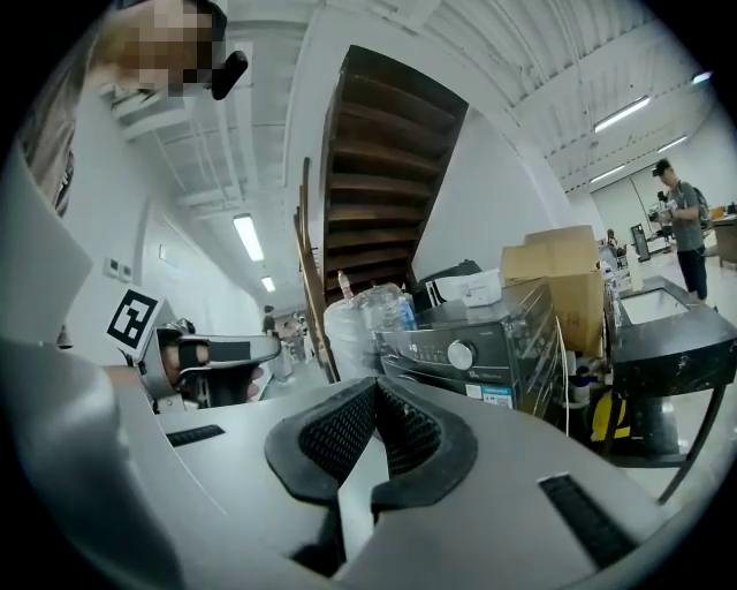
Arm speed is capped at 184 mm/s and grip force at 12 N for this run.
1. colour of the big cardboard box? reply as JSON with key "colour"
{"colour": "brown"}
2. Which is closer to the camera if you compare the dial at <461, 356> and pixel <240, 197>? Use a full sentence.
Out of the dial at <461, 356> and pixel <240, 197>, closest to the camera is the dial at <461, 356>.
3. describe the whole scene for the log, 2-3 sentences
A fisheye view over a gripper with dark textured fingers, in a bright indoor workspace with white walls and strip lights. Ahead are a dark front-loading appliance with items on top, plastic bags, a cardboard box and wooden stairs rising behind. A person wearing a backpack stands off to the right, next to a dark table.
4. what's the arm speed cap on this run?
The arm speed is capped at 184 mm/s.
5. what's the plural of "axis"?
It's "axes".
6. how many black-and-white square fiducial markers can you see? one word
One
7. I'd like the distance from the camera to pixel <408, 159>. No need to be exact. Use a full sentence.
Along the camera's viewing axis, pixel <408, 159> is 1.3 m out.
8. How far away from the viewer does pixel <458, 270> sit? No need to be exact. Use a full sentence.
Measured from the camera, pixel <458, 270> is 1.4 m away.
9. What's the length of the vector from pixel <511, 228> to the dial at <461, 356>? No need to be exact. Use a full sentence.
The vector from pixel <511, 228> to the dial at <461, 356> has a length of 1.5 m.
